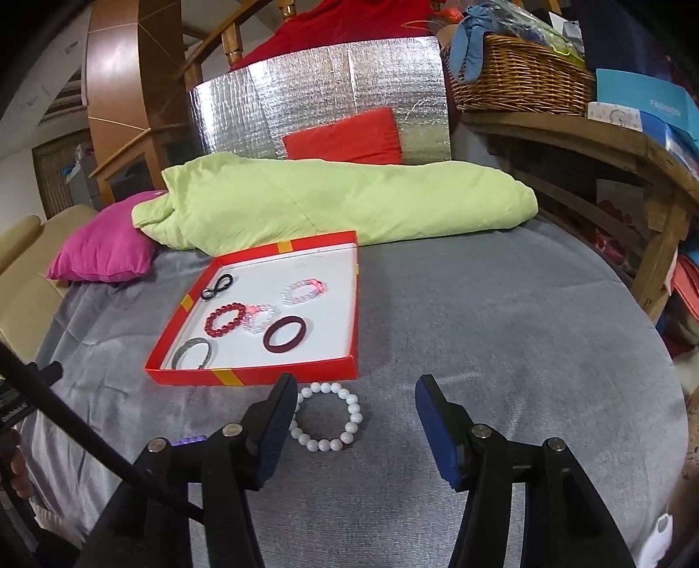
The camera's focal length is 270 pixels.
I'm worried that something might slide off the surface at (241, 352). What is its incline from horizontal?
Approx. 3°.
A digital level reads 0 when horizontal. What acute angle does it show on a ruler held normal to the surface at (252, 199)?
Approx. 29°.
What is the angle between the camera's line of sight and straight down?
Approx. 57°.
